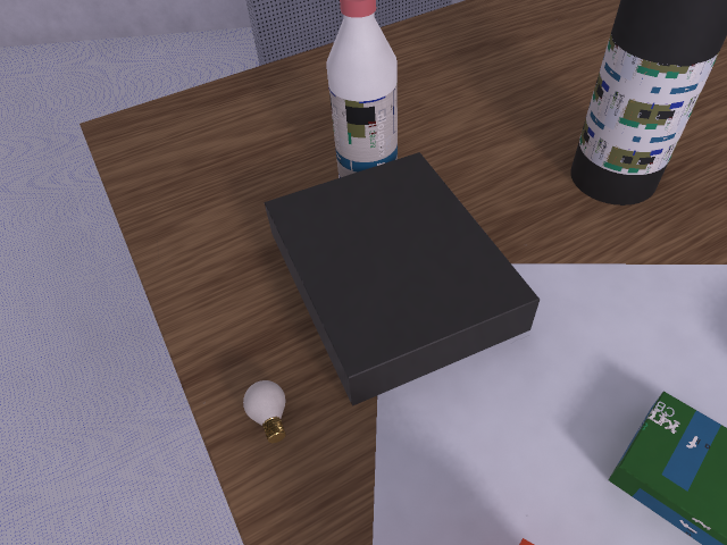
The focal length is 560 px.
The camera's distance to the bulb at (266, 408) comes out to 16.4 inches.
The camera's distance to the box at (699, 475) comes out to 14.5 inches.
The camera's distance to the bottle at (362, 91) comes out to 19.5 inches.
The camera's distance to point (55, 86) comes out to 88.8 inches.
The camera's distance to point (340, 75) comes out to 19.4 inches.
